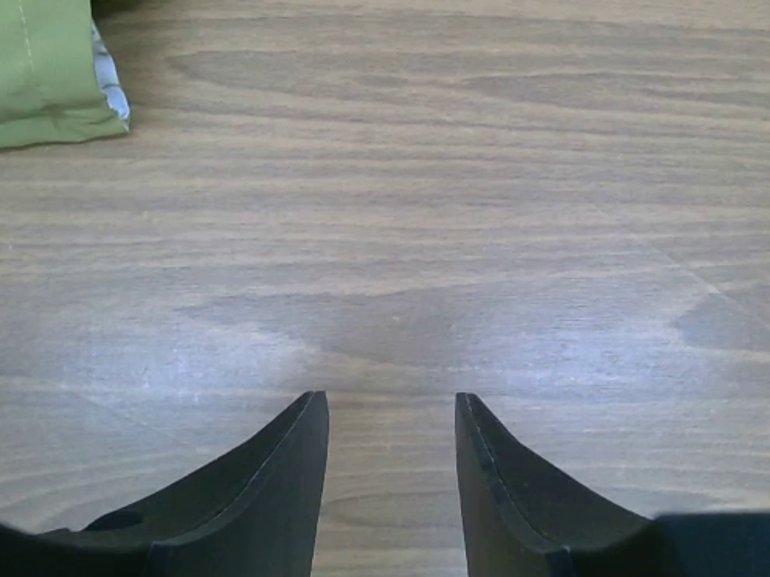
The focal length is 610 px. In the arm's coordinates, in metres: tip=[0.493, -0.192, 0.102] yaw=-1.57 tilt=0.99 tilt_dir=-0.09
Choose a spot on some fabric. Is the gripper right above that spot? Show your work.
Fabric: pixel (13, 67)
Spot straight below the gripper: (368, 405)
Error right in the picture ≈ -0.114 m
Error up in the picture ≈ 0.105 m
Picture right, in the arm's axes = (cos(yaw), sin(yaw)) = (cos(-1.57), sin(-1.57)) = (0.001, -1.000)
Picture up, in the arm's axes = (-sin(yaw), cos(yaw)) = (1.000, 0.001)
Move = error right × picture right + error up × picture up = -0.114 × (0.001, -1.000) + 0.105 × (1.000, 0.001) = (0.105, 0.114) m
Goal = tip + move = (0.493, -0.192) + (0.105, 0.114) = (0.598, -0.078) m
Length of the move = √(0.105² + 0.114²) = 0.155 m
Lined up (within 0.02 m)? 0.155 ≥ 0.02, so no
